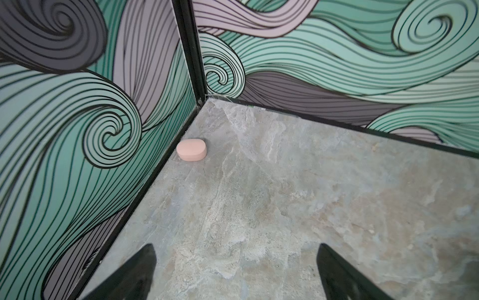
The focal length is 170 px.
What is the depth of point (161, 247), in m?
0.267
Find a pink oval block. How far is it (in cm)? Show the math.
Position in the image: (190, 148)
Opposite edges: (176, 150), (206, 149)
Size in pixels = sqrt((206 - 176)**2 + (150 - 149)**2) = 30 px
Physical size ~ 6.0 cm
Depth = focal length * physical size / size in pixels = 170 * 6.0 / 30 = 34.0 cm
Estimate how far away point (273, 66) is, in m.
0.400
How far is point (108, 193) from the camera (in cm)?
29.5
